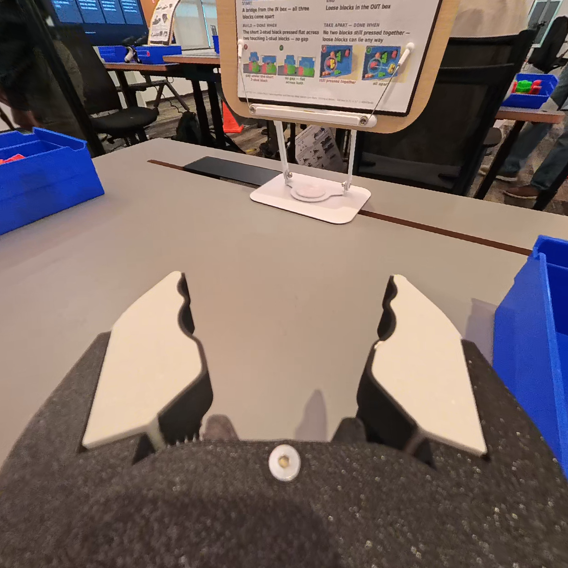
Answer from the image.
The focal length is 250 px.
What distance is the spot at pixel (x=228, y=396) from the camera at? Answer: Its depth is about 24.3 centimeters.
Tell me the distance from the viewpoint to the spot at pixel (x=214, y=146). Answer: It's about 262.3 centimeters away.
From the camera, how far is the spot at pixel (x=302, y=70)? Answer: The spot at pixel (x=302, y=70) sits about 39.0 centimeters away.
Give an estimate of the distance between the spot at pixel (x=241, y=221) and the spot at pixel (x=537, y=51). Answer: Roughly 447.6 centimeters.
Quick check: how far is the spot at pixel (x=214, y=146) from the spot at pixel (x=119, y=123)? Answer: Straight line: 83.9 centimeters.
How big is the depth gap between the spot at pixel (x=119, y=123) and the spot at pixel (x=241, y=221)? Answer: It's 158.7 centimeters farther away.
